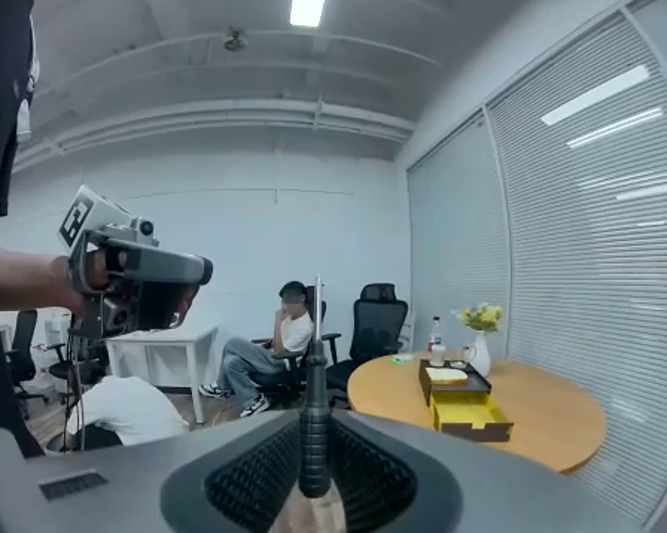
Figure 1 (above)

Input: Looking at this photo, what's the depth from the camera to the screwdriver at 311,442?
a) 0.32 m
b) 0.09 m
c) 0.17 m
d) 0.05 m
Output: b)
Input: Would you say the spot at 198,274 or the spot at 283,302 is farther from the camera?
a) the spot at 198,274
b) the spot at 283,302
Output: b)
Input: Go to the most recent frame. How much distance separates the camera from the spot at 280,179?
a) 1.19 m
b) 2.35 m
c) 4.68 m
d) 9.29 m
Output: b)
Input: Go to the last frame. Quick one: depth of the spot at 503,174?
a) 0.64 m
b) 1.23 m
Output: b)
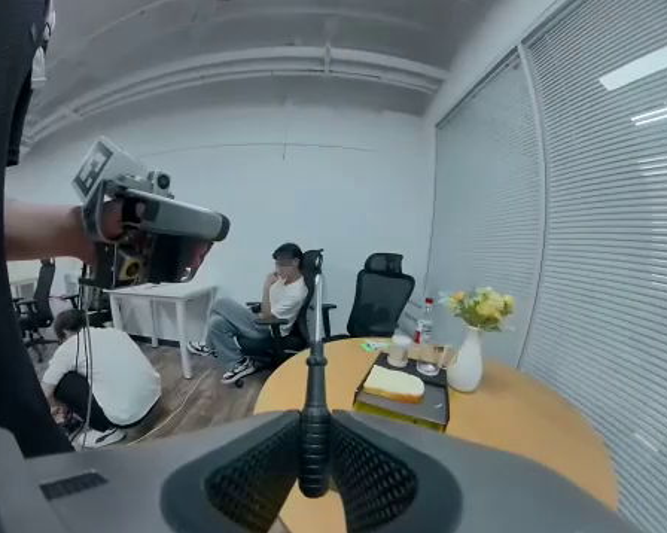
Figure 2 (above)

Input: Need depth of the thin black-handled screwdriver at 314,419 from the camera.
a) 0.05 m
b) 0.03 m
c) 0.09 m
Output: c)
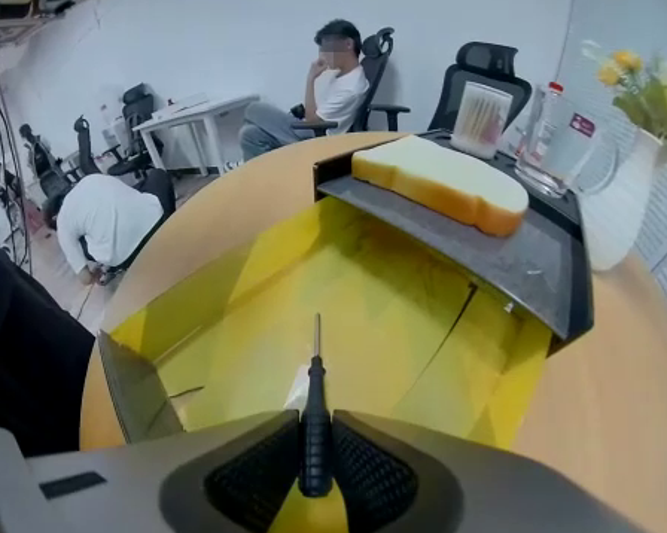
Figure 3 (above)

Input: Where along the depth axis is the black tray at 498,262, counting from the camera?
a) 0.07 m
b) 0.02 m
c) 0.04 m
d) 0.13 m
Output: d)
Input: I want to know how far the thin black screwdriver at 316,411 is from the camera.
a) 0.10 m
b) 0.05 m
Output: a)
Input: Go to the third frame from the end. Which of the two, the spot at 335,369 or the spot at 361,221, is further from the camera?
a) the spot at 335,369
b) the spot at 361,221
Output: b)
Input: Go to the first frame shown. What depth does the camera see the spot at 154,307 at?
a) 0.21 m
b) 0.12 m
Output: a)
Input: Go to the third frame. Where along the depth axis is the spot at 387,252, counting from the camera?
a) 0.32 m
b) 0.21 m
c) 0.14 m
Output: b)
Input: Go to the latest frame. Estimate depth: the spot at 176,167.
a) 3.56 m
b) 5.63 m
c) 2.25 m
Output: c)
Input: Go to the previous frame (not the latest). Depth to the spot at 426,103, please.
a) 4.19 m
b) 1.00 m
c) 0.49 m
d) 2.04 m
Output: d)
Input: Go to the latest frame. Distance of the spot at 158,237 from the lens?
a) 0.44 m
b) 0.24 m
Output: b)
